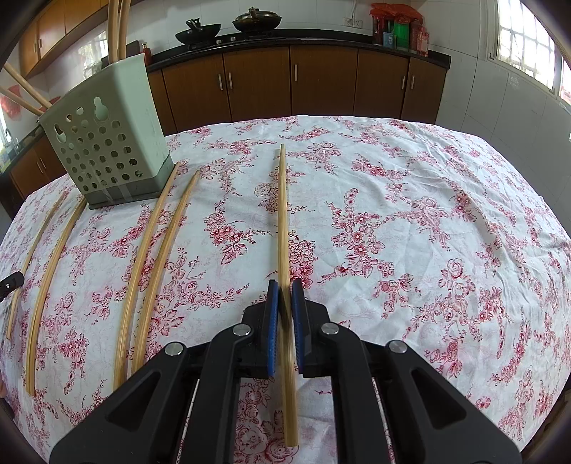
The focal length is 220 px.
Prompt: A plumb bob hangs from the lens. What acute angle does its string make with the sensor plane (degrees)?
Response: 49

